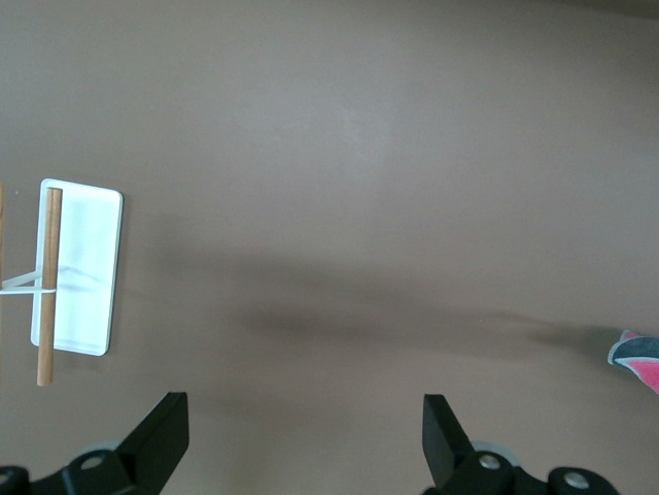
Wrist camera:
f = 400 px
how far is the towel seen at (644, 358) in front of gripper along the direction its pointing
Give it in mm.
About 255 mm, forward only.

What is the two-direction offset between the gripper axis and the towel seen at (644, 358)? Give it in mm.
The gripper should go 344 mm right and 74 mm down.

